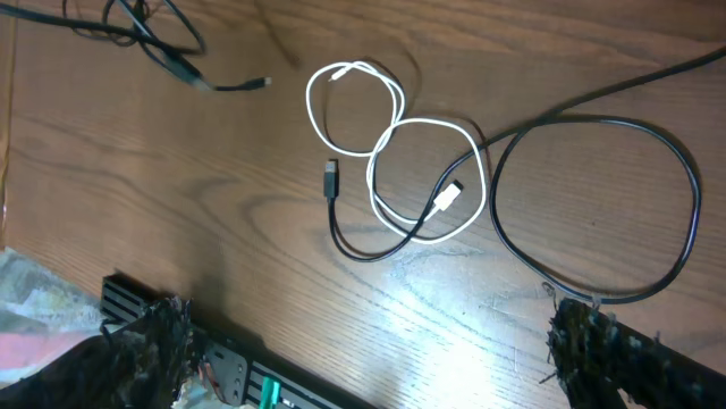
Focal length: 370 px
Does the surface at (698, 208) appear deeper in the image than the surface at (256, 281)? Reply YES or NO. NO
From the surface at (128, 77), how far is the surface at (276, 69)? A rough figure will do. around 27 cm
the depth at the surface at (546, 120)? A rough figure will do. around 31 cm
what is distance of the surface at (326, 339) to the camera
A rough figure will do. around 42 cm
